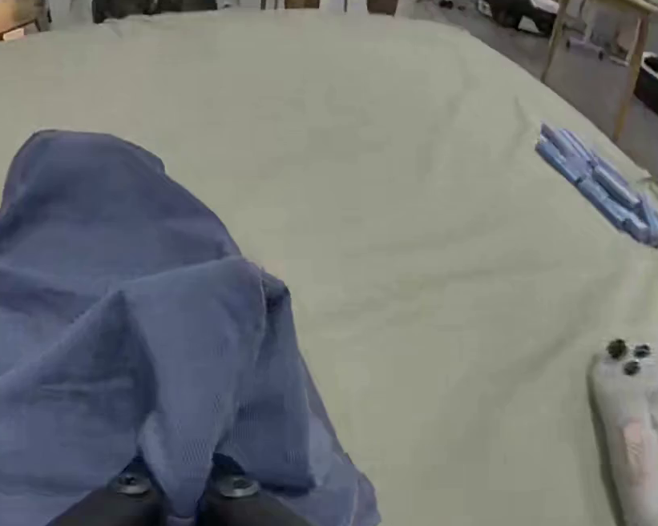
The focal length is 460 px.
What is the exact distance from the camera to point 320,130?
1.463 ft

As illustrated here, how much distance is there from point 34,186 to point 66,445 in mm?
188

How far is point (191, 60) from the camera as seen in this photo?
1.809 feet

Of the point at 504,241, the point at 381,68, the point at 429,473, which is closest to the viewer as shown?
the point at 429,473

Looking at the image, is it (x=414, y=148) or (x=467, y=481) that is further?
(x=414, y=148)

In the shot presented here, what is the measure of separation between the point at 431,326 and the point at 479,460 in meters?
0.090

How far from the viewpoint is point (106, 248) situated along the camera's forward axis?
0.254 metres

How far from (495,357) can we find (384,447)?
10.1 centimetres

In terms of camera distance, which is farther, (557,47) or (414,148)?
(557,47)

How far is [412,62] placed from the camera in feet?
2.140

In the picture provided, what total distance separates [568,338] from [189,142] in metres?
0.355

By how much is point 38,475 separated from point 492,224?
0.367 m

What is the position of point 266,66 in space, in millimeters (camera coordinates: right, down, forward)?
(-70, -254, 556)

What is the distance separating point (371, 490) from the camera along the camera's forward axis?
19.7 centimetres

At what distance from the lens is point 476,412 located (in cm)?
25.2

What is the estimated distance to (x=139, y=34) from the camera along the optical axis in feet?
2.068

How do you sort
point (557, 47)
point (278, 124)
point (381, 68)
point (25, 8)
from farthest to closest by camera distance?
point (557, 47), point (25, 8), point (381, 68), point (278, 124)

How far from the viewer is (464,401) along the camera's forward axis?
25.5 centimetres

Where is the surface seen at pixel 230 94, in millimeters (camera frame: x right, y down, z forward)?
(-103, -191, 483)

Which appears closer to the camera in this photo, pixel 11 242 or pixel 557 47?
pixel 11 242

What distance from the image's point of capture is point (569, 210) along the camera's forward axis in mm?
431

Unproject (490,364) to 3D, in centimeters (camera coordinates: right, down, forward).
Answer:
(10.4, 6.1, 27.8)

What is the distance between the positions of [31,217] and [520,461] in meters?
0.333
